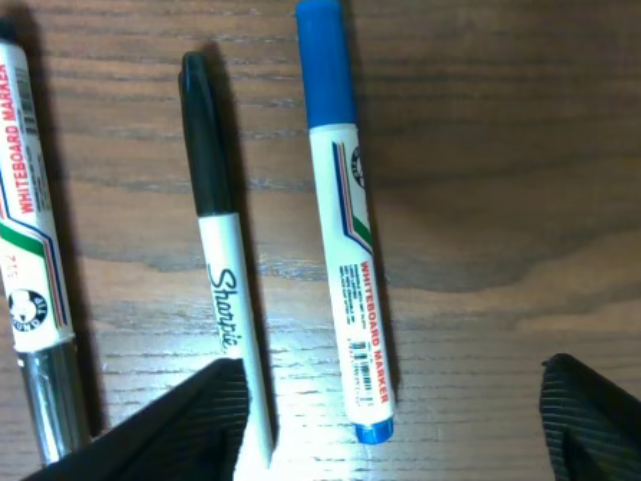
Relative to the jaws and in their own frame, the black Sharpie at (220, 237) is 2.1 inches left, 0.3 inches up and 2.2 inches forward.
With respect to the fingers, the black-capped whiteboard marker at (22, 210) is located on the left.
Relative to my fingers, the blue whiteboard marker at (344, 210) is on my left.
The vertical component of the black-capped whiteboard marker at (22, 210)'s offset from the gripper axis, in the wrist image, is 0.6 inches up.
In the gripper's camera frame, the direction toward the blue whiteboard marker at (344, 210) is up.
The forward distance from the fingertips along the gripper's axis to the blue whiteboard marker at (344, 210) is 2.3 inches.
